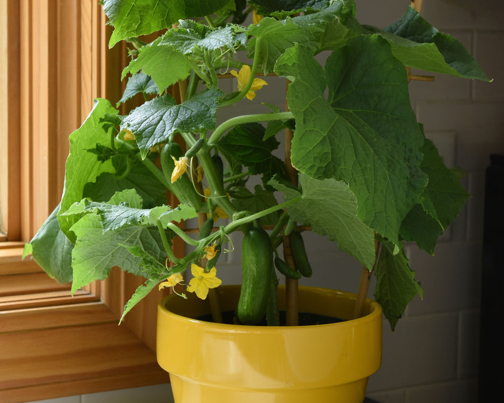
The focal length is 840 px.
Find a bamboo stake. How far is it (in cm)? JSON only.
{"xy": [287, 239], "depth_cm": 105.9}
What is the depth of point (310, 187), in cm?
95.6
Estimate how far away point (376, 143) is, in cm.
87.9
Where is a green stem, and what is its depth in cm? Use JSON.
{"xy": [247, 120], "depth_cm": 96.4}
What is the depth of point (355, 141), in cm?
87.1
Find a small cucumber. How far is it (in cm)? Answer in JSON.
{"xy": [255, 276], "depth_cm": 97.1}
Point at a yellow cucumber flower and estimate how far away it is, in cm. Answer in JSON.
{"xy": [203, 281], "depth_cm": 100.1}
